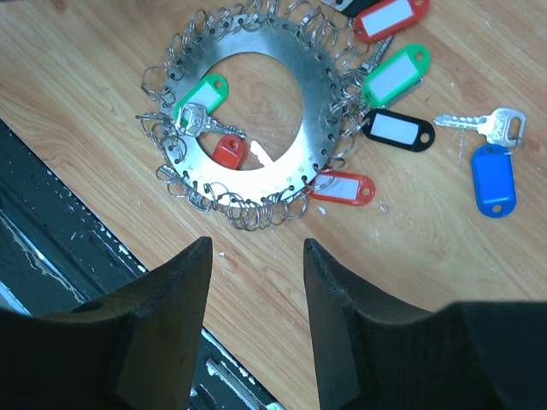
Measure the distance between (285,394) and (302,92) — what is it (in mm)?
233

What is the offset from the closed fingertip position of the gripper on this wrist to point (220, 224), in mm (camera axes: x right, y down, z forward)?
(-33, -3, 112)

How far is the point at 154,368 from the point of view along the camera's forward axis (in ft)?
0.248

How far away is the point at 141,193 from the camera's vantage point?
0.274 metres

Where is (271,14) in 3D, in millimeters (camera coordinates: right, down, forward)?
(0, -134, 236)

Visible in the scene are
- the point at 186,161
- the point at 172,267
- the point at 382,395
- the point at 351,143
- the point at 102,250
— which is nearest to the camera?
the point at 382,395

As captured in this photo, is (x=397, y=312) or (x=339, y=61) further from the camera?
(x=339, y=61)

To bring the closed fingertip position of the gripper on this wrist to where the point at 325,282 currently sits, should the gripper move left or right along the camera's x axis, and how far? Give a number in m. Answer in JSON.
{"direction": "right", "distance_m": 0.022}

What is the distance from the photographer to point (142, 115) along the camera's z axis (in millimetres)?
264

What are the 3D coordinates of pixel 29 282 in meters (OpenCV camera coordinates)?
(-0.224, 0.074, 0.305)

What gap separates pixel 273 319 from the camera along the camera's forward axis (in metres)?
0.260

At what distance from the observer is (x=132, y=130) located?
0.270m

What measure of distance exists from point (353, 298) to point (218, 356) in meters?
0.228

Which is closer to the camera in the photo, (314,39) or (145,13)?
(314,39)

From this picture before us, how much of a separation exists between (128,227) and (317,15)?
22.1 centimetres

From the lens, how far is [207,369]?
0.278m

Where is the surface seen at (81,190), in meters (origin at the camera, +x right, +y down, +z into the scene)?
(-0.164, -0.010, 0.287)

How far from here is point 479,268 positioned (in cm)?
22.4

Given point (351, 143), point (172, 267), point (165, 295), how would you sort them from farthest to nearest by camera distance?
point (351, 143), point (172, 267), point (165, 295)

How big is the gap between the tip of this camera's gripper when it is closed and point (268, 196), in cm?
9.6

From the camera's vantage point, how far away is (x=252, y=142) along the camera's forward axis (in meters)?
0.250

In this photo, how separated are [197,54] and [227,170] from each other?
91 mm

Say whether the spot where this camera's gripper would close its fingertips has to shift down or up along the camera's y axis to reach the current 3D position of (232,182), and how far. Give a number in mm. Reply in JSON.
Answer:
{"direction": "up", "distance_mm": 35}

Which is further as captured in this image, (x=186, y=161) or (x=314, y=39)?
(x=186, y=161)

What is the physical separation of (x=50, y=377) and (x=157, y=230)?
0.237 m

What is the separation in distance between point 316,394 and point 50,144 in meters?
0.306

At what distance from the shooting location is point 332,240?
0.244 meters
